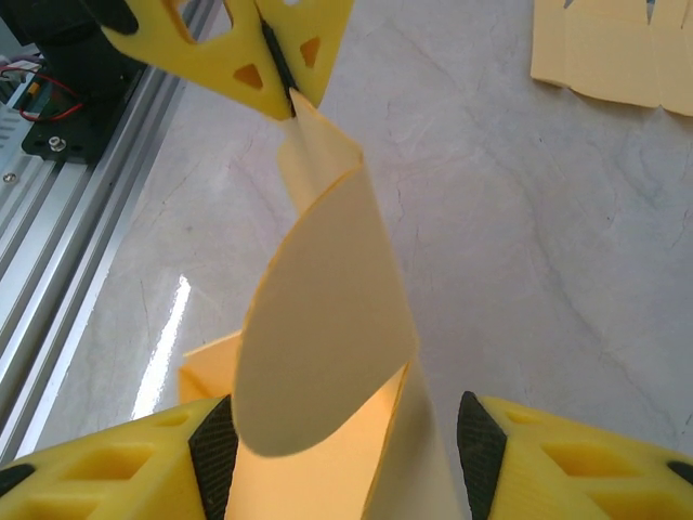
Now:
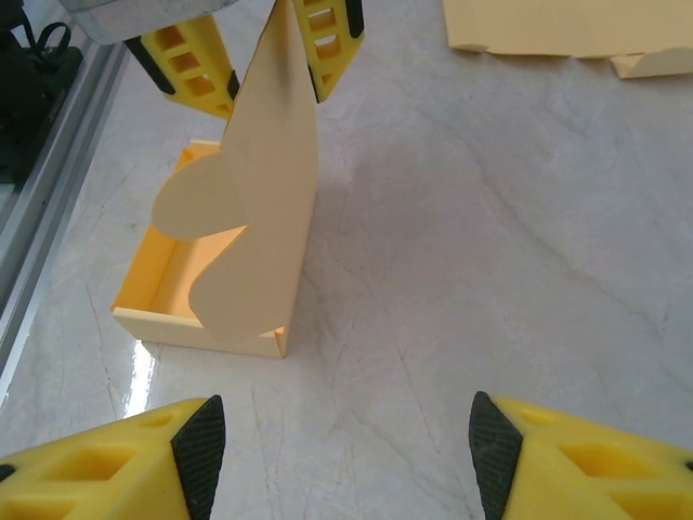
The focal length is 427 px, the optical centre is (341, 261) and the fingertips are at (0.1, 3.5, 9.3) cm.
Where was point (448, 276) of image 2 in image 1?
[478, 335]
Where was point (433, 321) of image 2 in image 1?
[455, 378]
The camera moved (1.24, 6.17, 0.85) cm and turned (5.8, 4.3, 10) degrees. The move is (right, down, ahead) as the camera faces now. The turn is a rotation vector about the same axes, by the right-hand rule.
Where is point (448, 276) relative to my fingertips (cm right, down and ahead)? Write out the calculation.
In image 1: (478, 335)
Lens distortion: small
Without the rotation = (478, 335) rotated by (-5.8, -4.3, -10) degrees = (460, 356)
Shift in y = 356 − 276 = 80 px
Pixels from centre = 356 − 261 = 95 px
Depth = (focal length × move down − pixels from centre × move ahead) ÷ shift = (427 × 6.17 − 95 × 0.85) ÷ 80 = (2634.59 − 80.75) ÷ 80 = 2553.84 ÷ 80 = 31.9 cm
Right of the camera = (x − centre x) × depth ÷ focal length = (448 − 341) × 31.9 ÷ 427 = 8.0 cm
Down from the camera = (y − centre y) × depth ÷ focal length = (276 − 261) × 31.9 ÷ 427 = 1.1 cm
Offset = (right, down, depth) − fingertips = (8.0, 1.1, 31.9) − (0.1, 3.5, 9.3) = (7.9, -2.4, 22.6) cm
Is that point where the fingertips would close? no
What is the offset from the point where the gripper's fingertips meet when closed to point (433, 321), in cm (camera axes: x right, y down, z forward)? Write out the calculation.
In image 1: (455, 378)
Lens distortion: small
Without the rotation = (455, 378) rotated by (-5.8, -4.3, -10) degrees = (447, 404)
Shift in y = 404 − 321 = 83 px
Pixels from centre = 404 − 261 = 143 px
Depth = (focal length × move down − pixels from centre × move ahead) ÷ shift = (427 × 6.17 − 143 × 0.85) ÷ 83 = (2634.59 − 121.55) ÷ 83 = 2513.04 ÷ 83 = 30.3 cm
Right of the camera = (x − centre x) × depth ÷ focal length = (433 − 341) × 30.3 ÷ 427 = 6.5 cm
Down from the camera = (y − centre y) × depth ÷ focal length = (321 − 261) × 30.3 ÷ 427 = 4.3 cm
Offset = (right, down, depth) − fingertips = (6.5, 4.3, 30.3) − (0.1, 3.5, 9.3) = (6.4, 0.8, 21.0) cm
Is that point where the fingertips would close? no
